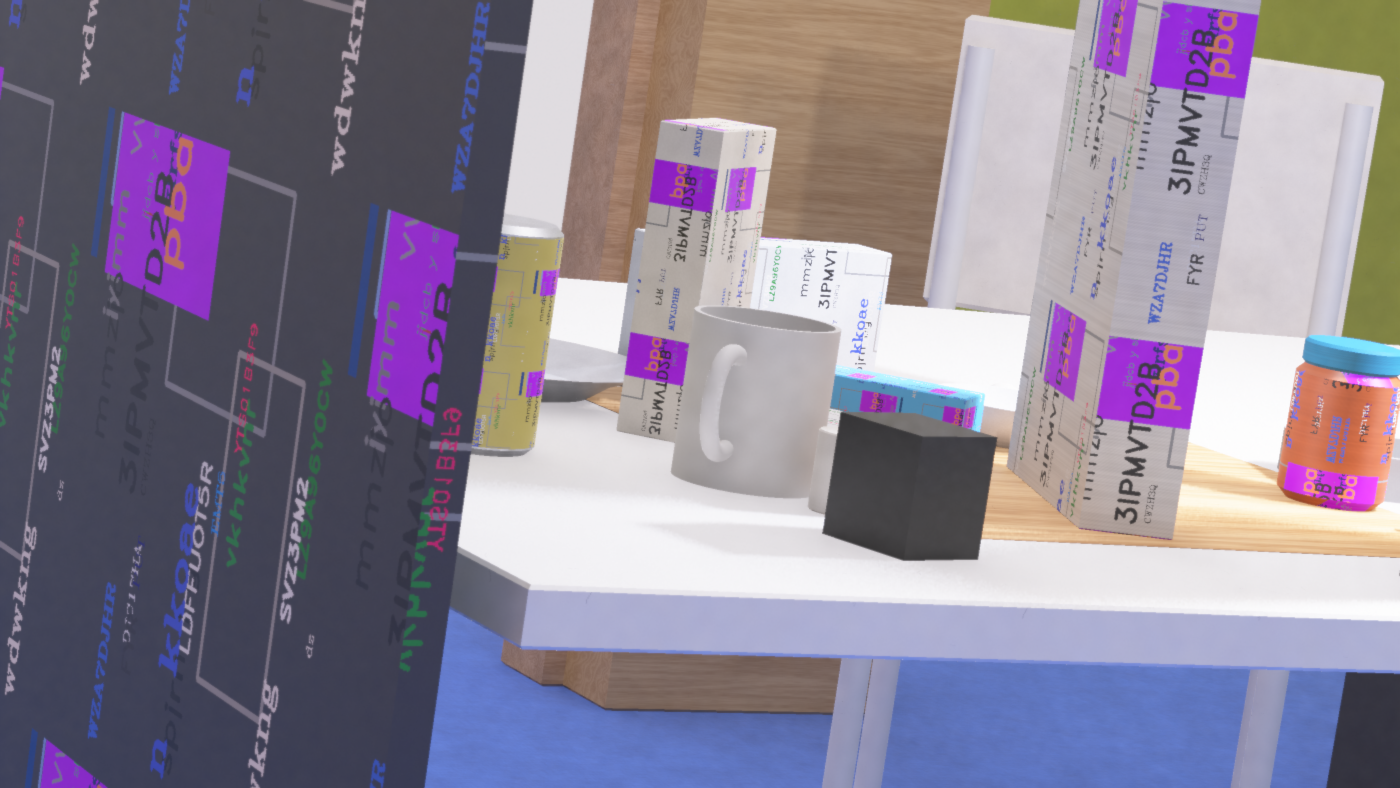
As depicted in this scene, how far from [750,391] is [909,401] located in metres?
0.248

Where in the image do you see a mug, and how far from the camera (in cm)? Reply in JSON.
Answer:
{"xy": [754, 400], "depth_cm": 205.4}

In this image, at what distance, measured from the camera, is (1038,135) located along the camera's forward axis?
12.993 ft

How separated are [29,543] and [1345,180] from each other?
2.080 metres

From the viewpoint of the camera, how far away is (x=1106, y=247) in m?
2.122

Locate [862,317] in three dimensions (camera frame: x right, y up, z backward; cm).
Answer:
(10.1, 4.8, -245.4)

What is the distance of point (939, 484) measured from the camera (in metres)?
1.941

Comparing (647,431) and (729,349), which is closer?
(729,349)

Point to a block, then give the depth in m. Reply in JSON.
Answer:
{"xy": [909, 486], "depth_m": 1.933}

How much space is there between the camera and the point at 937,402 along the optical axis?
7.470ft

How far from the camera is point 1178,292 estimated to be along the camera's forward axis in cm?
209.4

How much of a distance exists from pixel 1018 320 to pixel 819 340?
3.385 feet

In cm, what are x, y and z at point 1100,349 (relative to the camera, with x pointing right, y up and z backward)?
(21.4, 2.4, -210.7)

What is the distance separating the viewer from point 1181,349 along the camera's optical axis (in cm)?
209.9

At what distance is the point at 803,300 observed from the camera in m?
2.424

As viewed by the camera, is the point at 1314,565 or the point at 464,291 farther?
the point at 1314,565

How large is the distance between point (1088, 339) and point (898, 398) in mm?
180

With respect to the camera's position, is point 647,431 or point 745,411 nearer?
point 745,411

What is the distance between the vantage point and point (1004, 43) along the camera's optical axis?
12.974 feet
